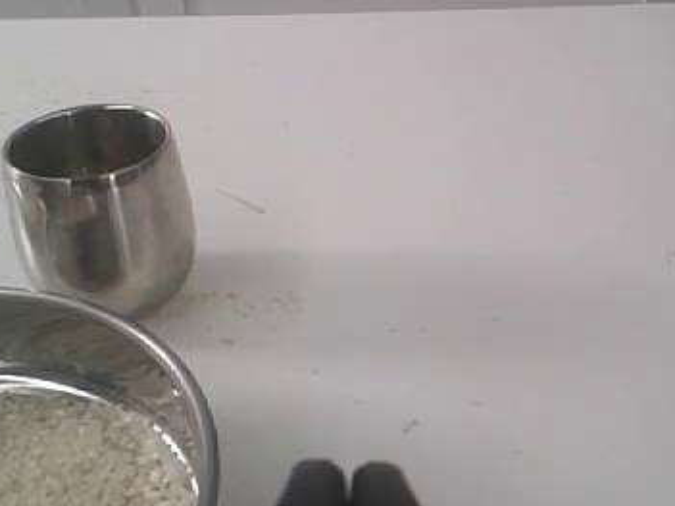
the cup at (100,208) distance from viewpoint:
362 millimeters
pixel (233,433) distance from lens:
348 millimeters
Distance (the cup at (100,208), pixel (291,333)):
93 millimeters
pixel (441,131) range from camera:
535 millimeters
depth separation pixel (197,97) to pixel (49,14):
430 millimeters
estimated depth of pixel (291,333):
395 millimeters
range to pixel (150,135):
399 millimeters
pixel (275,476) range from camera:
330 millimeters
